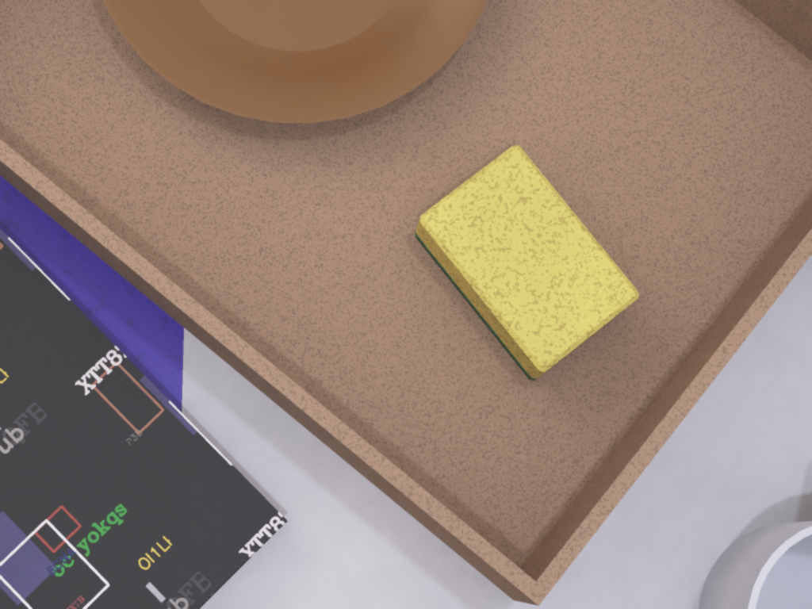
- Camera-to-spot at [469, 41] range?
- 70 cm, roughly.
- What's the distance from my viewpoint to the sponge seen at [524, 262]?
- It's about 64 cm away.
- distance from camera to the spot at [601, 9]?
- It's about 70 cm away.
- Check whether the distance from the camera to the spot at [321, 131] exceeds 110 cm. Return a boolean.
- False
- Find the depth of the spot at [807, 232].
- 62 cm or so.
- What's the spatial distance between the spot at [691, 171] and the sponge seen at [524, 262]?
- Approximately 11 cm.
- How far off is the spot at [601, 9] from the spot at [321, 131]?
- Roughly 15 cm.
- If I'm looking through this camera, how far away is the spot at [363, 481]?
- That's 66 cm.
